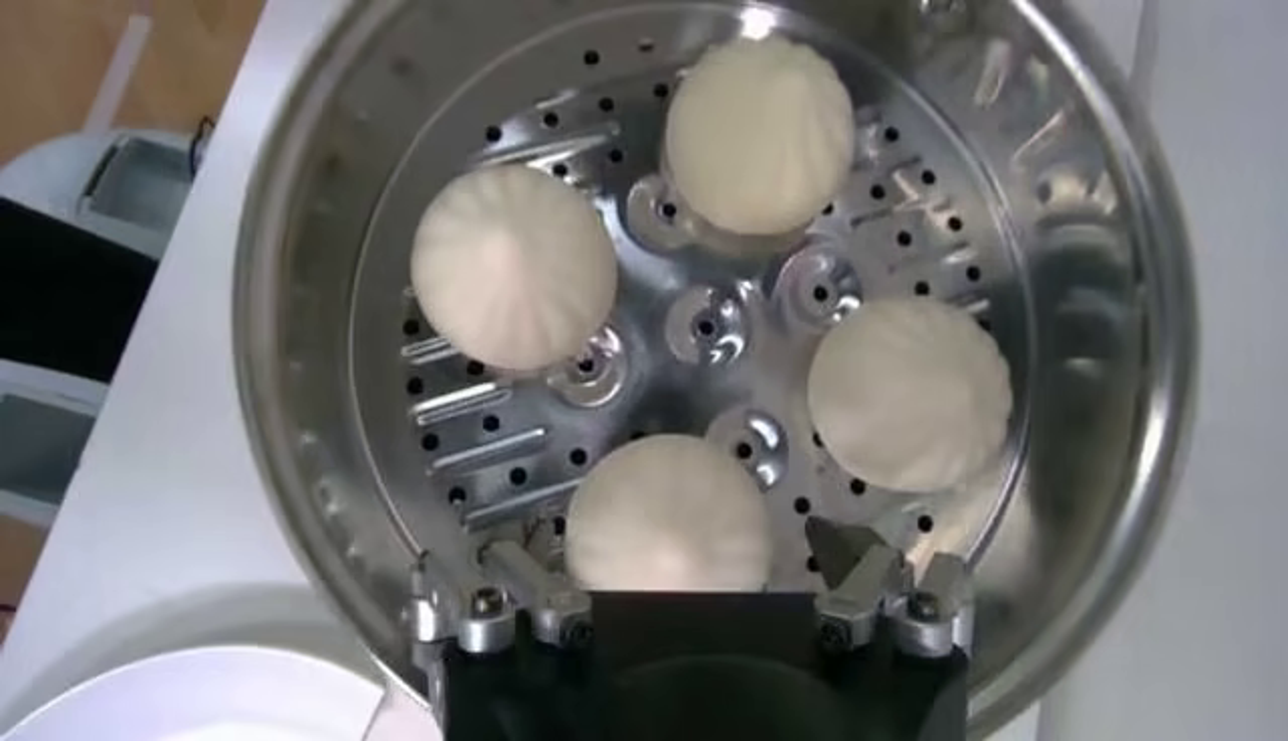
(1) the off-white bun at 512,252 how wide
Answer in a sentence.
Solution: Measured across, the off-white bun at 512,252 comes to 73 mm.
